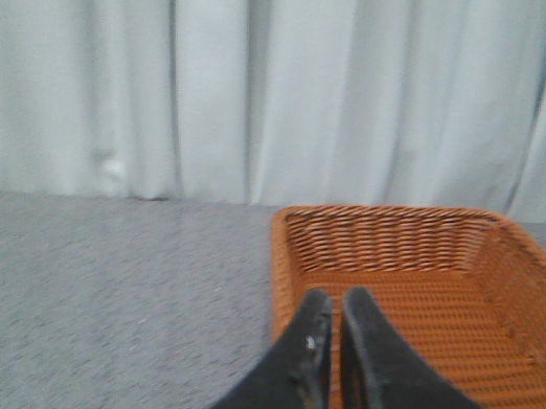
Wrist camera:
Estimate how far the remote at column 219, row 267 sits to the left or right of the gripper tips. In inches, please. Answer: I don't see a remote.
Find the brown basket. Give the pixel, then the depth in inches. Answer: column 439, row 289, 19.3 in
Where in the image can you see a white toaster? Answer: I can't spot any white toaster.
